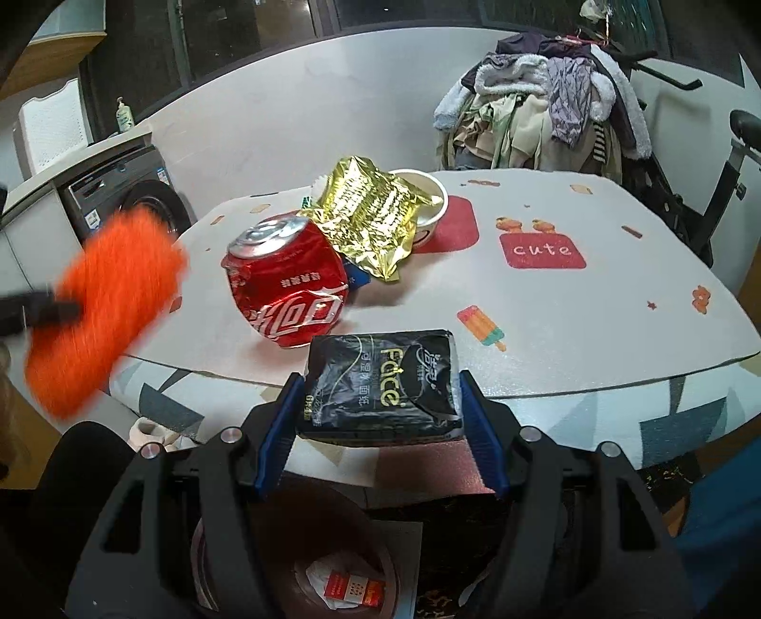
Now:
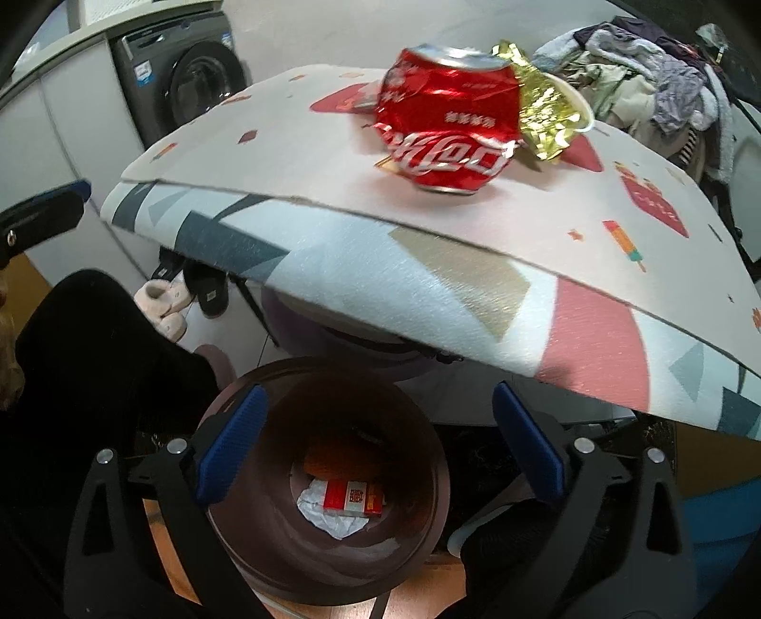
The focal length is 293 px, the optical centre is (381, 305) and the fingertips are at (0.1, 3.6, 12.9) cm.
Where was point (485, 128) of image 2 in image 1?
[316, 281]
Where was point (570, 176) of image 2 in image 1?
[432, 271]
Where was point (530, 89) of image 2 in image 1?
[368, 206]
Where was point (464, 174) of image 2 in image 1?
[305, 330]
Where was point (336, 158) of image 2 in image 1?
[233, 323]
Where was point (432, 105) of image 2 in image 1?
[266, 281]
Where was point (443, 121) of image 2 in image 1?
[283, 288]
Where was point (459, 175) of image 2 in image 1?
[303, 332]
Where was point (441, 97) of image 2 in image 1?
[269, 274]
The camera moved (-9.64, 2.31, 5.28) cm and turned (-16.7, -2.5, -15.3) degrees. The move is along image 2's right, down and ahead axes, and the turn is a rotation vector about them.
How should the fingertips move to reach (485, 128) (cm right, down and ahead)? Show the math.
In image 1: (316, 281)
Lens distortion: too large to triangulate
Estimated depth ≈ 15.8 cm
Right of the camera ≈ 6.9 cm
Down from the camera ≈ -11.6 cm
From the fingertips = (right, down, depth) − fingertips = (6.9, -11.6, 15.8) − (0.1, 3.6, 12.9) = (6.8, -15.2, 2.9) cm
If I closed now, would that point be between the fingertips? no
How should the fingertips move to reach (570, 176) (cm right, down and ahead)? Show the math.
In image 1: (432, 271)
Lens distortion: too large to triangulate
Estimated depth ≈ 21.3 cm
Right of the camera ≈ 17.7 cm
Down from the camera ≈ -12.0 cm
From the fingertips = (right, down, depth) − fingertips = (17.7, -12.0, 21.3) − (0.1, 3.6, 12.9) = (17.6, -15.6, 8.4) cm
If I closed now, would that point be between the fingertips? no
